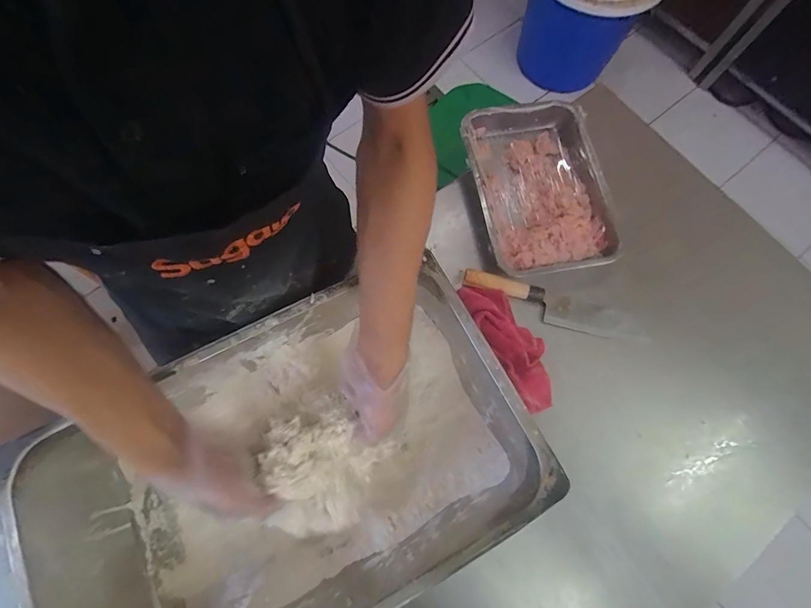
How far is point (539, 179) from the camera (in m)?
0.627
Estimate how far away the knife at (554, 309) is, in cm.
62.8
